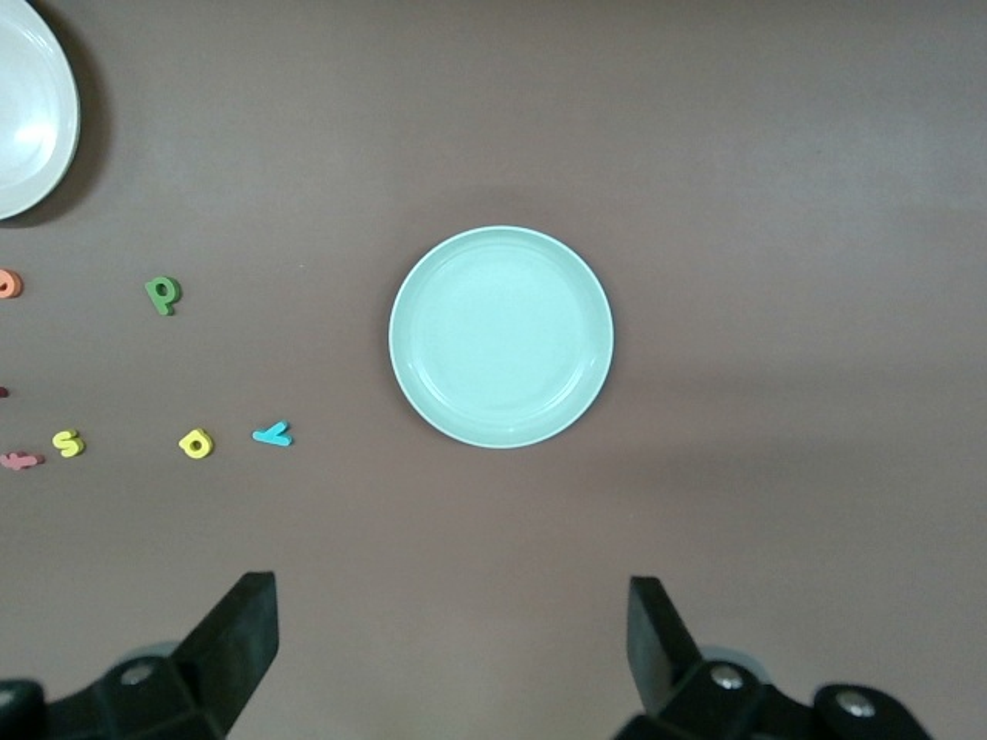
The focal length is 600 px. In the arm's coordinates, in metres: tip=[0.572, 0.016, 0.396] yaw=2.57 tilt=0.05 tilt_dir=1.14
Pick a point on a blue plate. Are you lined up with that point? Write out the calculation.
Blue plate: at (501, 322)
Going straight down, the gripper lands at: (478, 365)
Offset right in the picture ~ 0.022 m
Offset up in the picture ~ 0.039 m
Picture right, in the arm's axes = (cos(yaw), sin(yaw)) = (cos(2.57), sin(2.57)) = (-0.841, 0.541)
Picture up, in the arm's axes = (-sin(yaw), cos(yaw)) = (-0.541, -0.841)
Move = offset right * picture right + offset up * picture up = 0.022 * (-0.841, 0.541) + 0.039 * (-0.541, -0.841) = (-0.040, -0.021) m
New position = tip + move = (0.572, 0.016) + (-0.040, -0.021) = (0.532, -0.005) m
Distance to move = sqrt((-0.040)**2 + (-0.021)**2) = 0.045 m
Lined up (within 0.02 m)? 0.045 >= 0.02, so no
